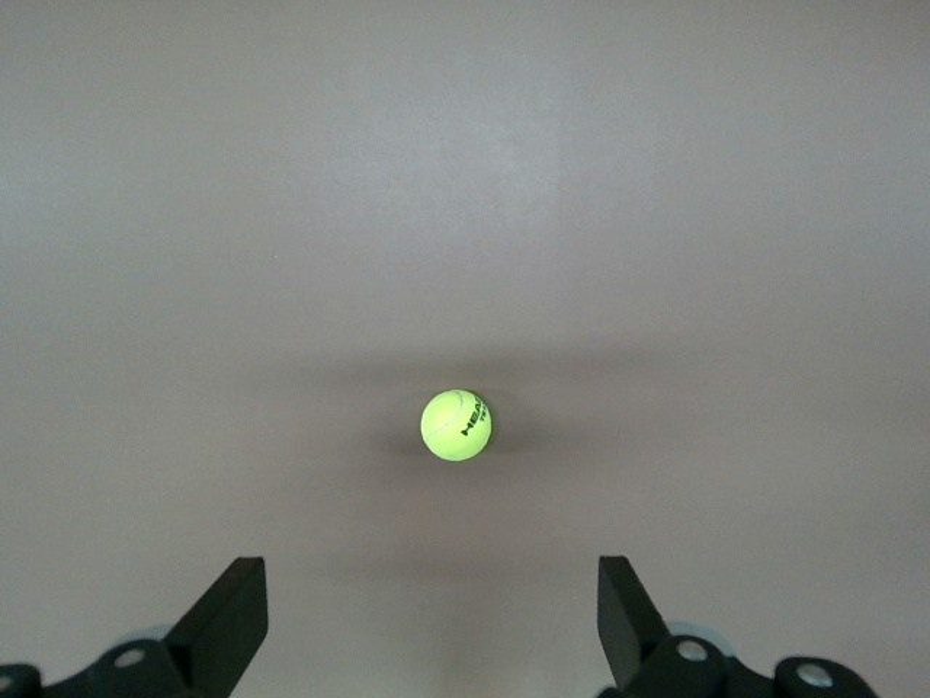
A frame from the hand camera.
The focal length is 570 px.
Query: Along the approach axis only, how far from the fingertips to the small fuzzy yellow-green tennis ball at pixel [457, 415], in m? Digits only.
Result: 0.317
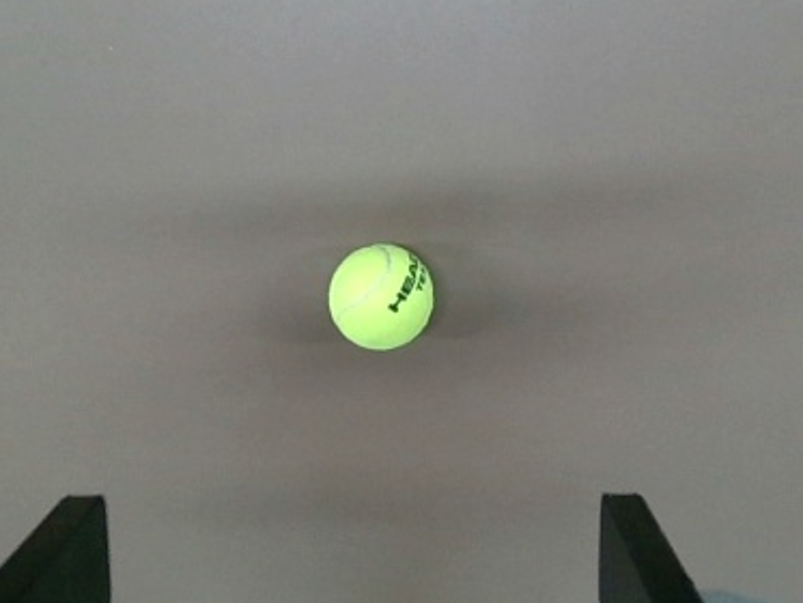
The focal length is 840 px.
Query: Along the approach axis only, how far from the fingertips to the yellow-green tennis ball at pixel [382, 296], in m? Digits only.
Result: 0.312
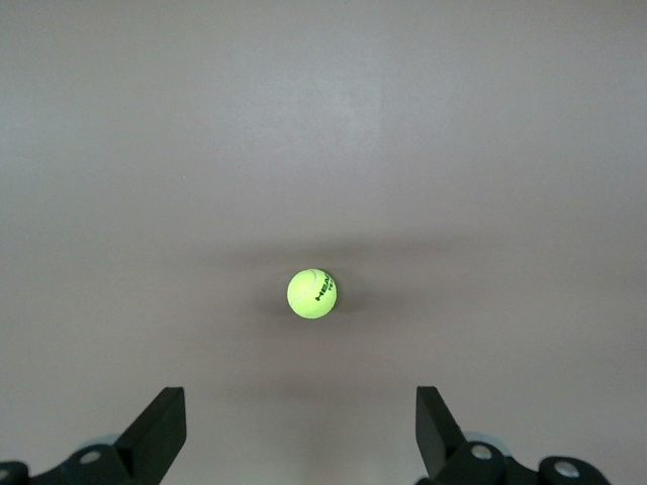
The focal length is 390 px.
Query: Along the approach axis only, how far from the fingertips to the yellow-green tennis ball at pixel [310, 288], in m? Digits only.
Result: 0.312
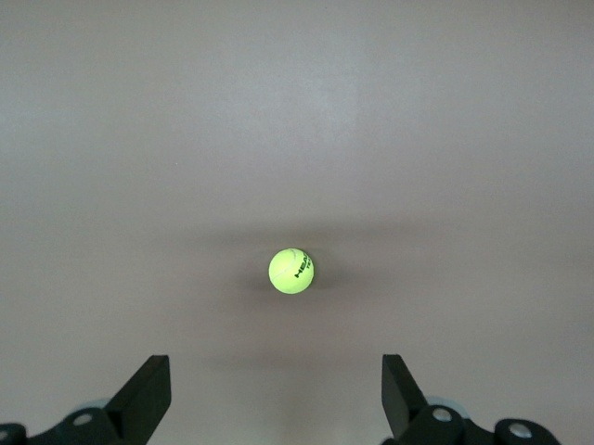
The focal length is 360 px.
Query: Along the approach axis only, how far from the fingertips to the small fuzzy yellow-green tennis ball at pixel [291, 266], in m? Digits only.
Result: 0.316
